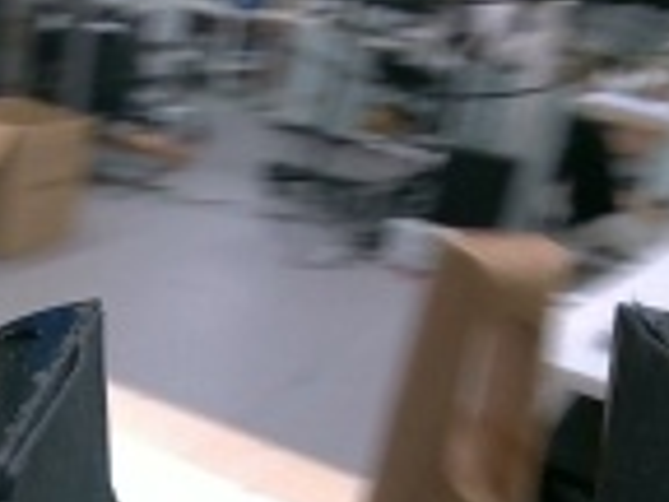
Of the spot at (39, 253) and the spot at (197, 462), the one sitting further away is the spot at (39, 253).
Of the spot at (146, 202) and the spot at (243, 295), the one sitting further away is the spot at (146, 202).
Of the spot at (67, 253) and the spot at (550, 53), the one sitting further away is the spot at (550, 53).
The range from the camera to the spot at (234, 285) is 9.3ft.
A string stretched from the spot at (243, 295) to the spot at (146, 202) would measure 2.7ft.
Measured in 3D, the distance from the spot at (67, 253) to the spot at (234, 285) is 1.6ft.
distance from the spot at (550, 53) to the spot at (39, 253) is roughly 6.5ft
